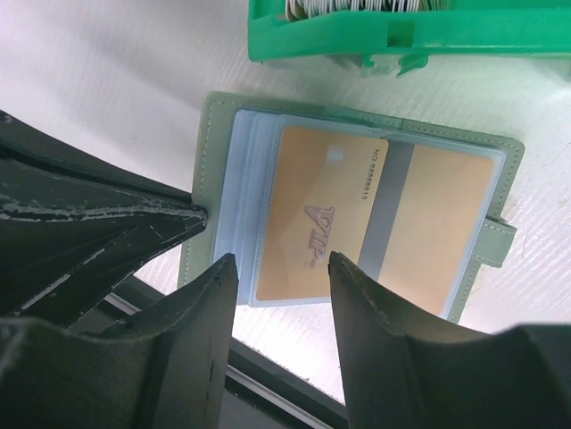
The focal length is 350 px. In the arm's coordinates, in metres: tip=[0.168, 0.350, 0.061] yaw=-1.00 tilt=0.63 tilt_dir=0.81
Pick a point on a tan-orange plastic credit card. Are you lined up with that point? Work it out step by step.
Tan-orange plastic credit card: pixel (313, 223)
Spot straight below the gripper: (290, 246)
Gap right in the picture ≈ 0.011 m
Gap up in the picture ≈ 0.010 m
Picture right, in the arm's axes = (cos(yaw), sin(yaw)) = (cos(-1.00), sin(-1.00)) = (0.540, -0.841)
Picture up, in the arm's axes = (-sin(yaw), cos(yaw)) = (0.841, 0.540)
Move = gap right × picture right + gap up × picture up = 0.011 × (0.540, -0.841) + 0.010 × (0.841, 0.540) = (0.014, -0.004) m
Target = tip + move = (0.168, 0.350) + (0.014, -0.004) = (0.182, 0.346) m
Length of the move = √(0.014² + (-0.004)²) = 0.015 m
Lined up (within 0.02 m)? 0.015 < 0.02, so yes
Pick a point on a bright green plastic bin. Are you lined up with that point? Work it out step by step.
Bright green plastic bin: pixel (374, 36)
Spot straight below the gripper: (290, 246)
Gap right in the picture ≈ 0.032 m
Gap up in the picture ≈ 0.079 m
Picture right, in the arm's axes = (cos(yaw), sin(yaw)) = (cos(-1.00), sin(-1.00)) = (0.540, -0.841)
Picture up, in the arm's axes = (-sin(yaw), cos(yaw)) = (0.841, 0.540)
Move = gap right × picture right + gap up × picture up = 0.032 × (0.540, -0.841) + 0.079 × (0.841, 0.540) = (0.084, 0.016) m
Target = tip + move = (0.168, 0.350) + (0.084, 0.016) = (0.252, 0.366) m
Length of the move = √(0.084² + 0.016²) = 0.086 m
Lined up (within 0.02 m)? 0.086 ≥ 0.02, so no
